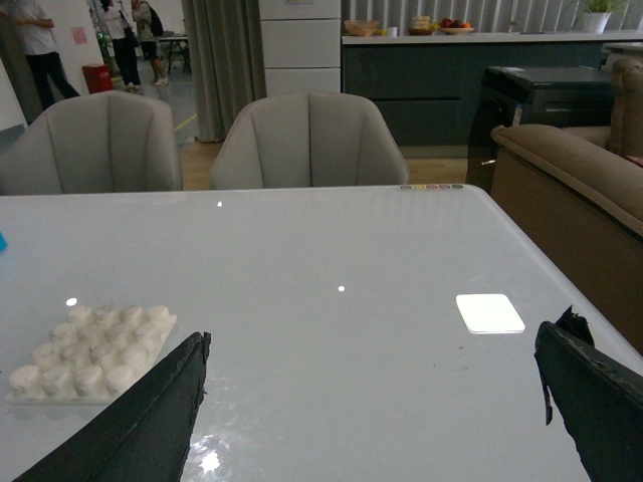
Check which of pixel (15,252) and pixel (308,386) is farther from the camera. -> Pixel (15,252).
Let me know whether pixel (289,343) is farther from the camera than 19 centimeters. -> Yep.
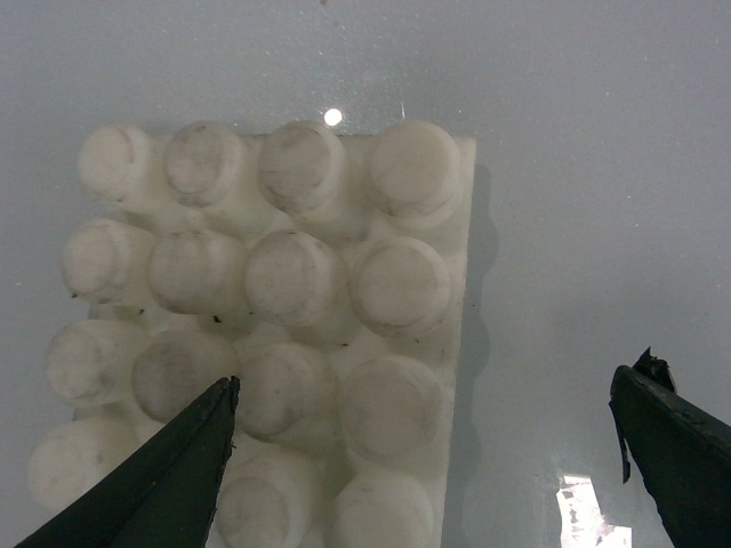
Check which of pixel (416,63) and pixel (33,39) is farther from the camera. -> Pixel (33,39).
Let me know whether pixel (230,325) is farther from the camera than 10 centimeters. -> Yep.
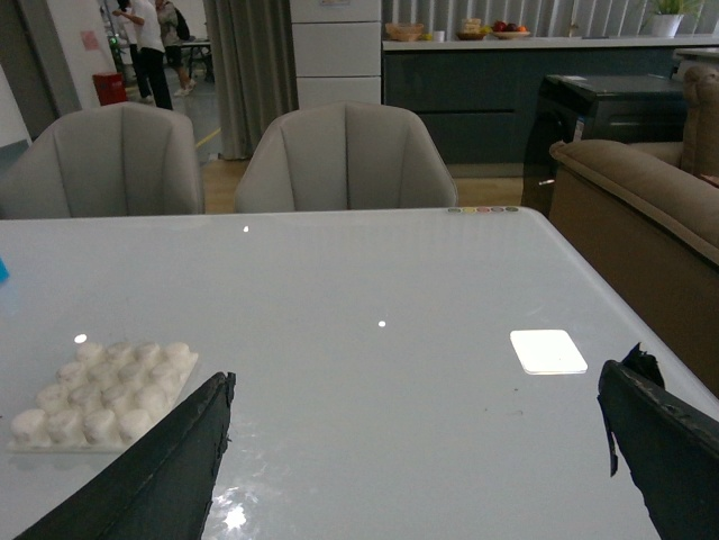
Check which of pixel (630,430) and pixel (221,501) is farther from the camera. -> Pixel (221,501).
Let me know whether pixel (287,442) is farther from the camera than 57 centimeters. -> Nope.
